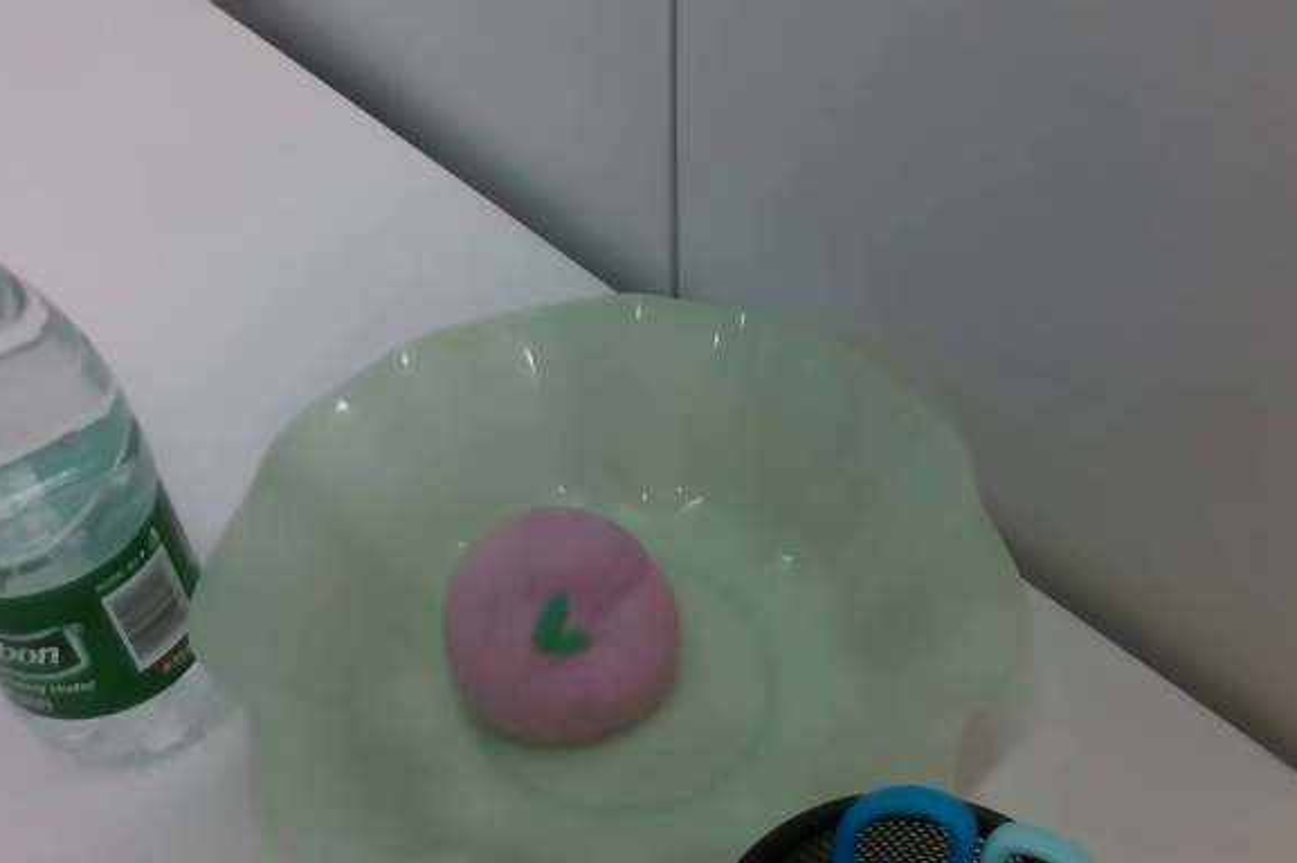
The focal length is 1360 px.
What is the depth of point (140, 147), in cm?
57.7
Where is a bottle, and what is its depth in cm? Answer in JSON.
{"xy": [46, 565], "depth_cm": 31.8}
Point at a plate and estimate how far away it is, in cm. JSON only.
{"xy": [855, 450], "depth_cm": 40.9}
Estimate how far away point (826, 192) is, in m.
0.41
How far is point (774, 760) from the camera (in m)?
0.38
